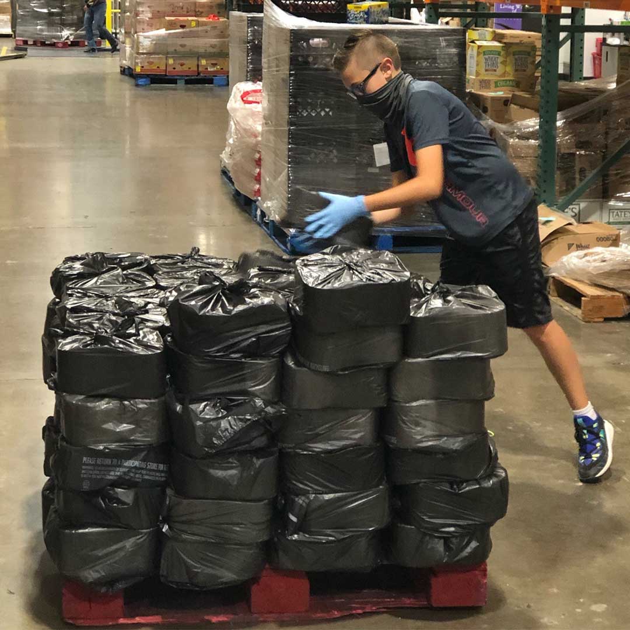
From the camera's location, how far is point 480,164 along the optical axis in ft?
11.9

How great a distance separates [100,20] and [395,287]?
22.4 meters

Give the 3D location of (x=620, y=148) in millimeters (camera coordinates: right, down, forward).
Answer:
(2235, -1217, 7340)

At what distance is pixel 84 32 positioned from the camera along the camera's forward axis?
81.9 ft

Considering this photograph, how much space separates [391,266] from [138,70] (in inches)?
612

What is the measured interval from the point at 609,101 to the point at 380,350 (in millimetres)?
5398

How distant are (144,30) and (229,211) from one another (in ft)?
33.0

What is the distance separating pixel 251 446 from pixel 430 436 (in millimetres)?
522

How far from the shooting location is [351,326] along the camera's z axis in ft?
9.20

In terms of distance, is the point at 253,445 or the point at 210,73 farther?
the point at 210,73

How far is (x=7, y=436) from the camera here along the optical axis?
429 cm

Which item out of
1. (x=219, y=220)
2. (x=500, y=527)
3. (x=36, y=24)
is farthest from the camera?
(x=36, y=24)

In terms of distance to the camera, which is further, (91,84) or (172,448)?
(91,84)

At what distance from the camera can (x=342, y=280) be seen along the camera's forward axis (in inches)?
111

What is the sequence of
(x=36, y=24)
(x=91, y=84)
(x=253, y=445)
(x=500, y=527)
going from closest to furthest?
1. (x=253, y=445)
2. (x=500, y=527)
3. (x=91, y=84)
4. (x=36, y=24)

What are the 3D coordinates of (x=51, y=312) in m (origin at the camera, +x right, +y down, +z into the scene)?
(-0.89, -0.01, 3.41)

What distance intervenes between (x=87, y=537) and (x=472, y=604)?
46.1 inches

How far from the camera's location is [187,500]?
9.50 feet

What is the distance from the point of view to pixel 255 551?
2949 mm

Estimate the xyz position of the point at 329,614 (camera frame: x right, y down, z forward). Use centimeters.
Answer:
(4, 89, 299)

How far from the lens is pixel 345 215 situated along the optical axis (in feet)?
11.2

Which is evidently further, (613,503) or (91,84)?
(91,84)

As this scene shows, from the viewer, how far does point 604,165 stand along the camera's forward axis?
7355 mm
